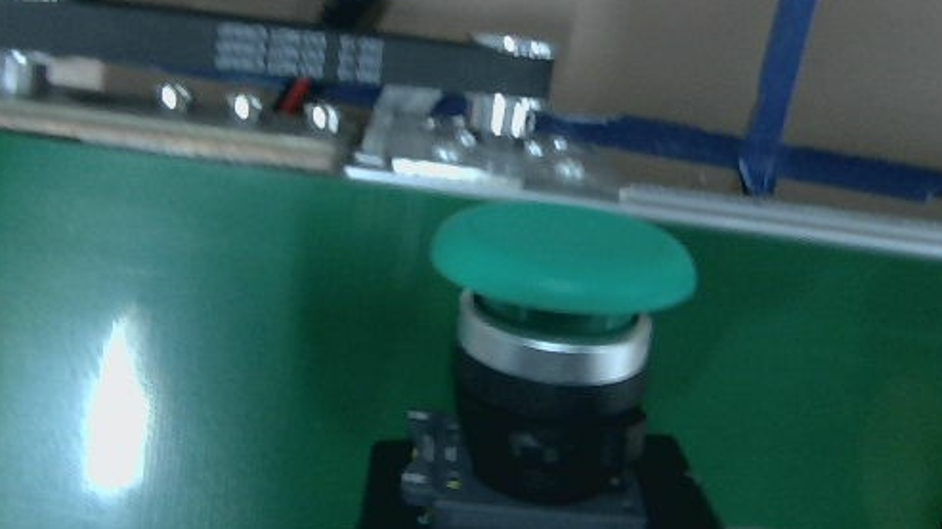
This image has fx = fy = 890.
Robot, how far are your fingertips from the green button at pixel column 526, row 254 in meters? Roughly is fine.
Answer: roughly 0.05 meters
